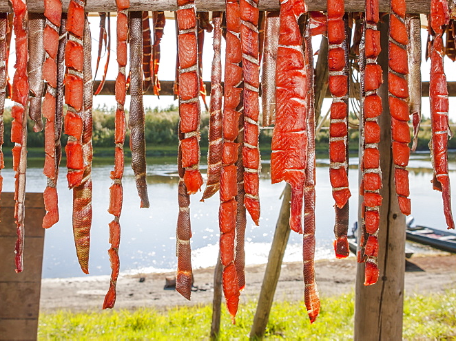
The dark brown fish strip located at (310,194) and the dried fish with skin located at (230,128): distance (centimeters)? Return JSON.
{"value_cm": 23.5}
From the camera, how far is the dark brown fish strip located at (310,194) (centimeters)? Return JSON.
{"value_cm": 119.1}
